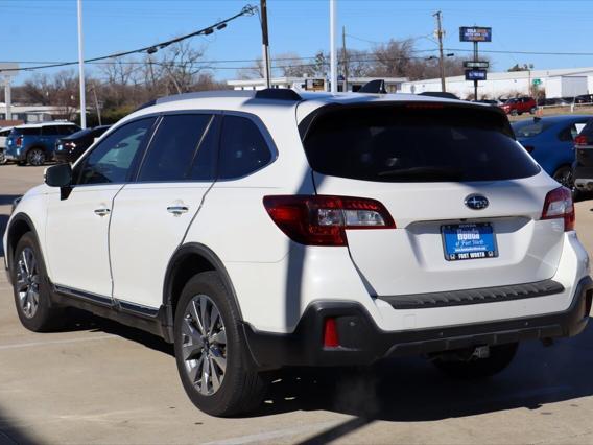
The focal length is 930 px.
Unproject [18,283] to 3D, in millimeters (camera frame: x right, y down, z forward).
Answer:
(-2384, 523, 7923)

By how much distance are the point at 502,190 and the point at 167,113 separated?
236cm

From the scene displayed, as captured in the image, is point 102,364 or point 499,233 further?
point 102,364

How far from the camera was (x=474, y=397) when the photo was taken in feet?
19.7

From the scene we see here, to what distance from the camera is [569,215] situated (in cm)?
562

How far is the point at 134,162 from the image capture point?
640cm

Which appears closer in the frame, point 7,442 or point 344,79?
point 7,442

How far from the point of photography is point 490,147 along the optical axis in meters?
5.53

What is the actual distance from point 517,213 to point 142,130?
273 centimetres

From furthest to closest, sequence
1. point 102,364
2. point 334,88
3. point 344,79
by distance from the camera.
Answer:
point 344,79, point 334,88, point 102,364

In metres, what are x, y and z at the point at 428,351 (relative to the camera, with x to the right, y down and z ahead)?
(0.70, 0.68, 4.92)

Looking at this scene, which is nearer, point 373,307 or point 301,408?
point 373,307

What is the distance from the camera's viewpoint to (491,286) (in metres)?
5.12

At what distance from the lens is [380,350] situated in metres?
4.79

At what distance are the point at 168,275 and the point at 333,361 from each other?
4.55 ft

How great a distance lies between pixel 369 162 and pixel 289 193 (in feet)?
1.62

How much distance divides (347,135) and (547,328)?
5.19 ft

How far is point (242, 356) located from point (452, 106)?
6.37 ft

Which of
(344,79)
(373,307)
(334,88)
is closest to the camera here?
(373,307)

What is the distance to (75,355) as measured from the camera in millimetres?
6957

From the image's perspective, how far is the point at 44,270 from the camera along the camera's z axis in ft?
24.2

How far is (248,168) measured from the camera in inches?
209

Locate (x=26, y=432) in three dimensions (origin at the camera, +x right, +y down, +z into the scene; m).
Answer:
(-1.52, 1.18, 5.21)
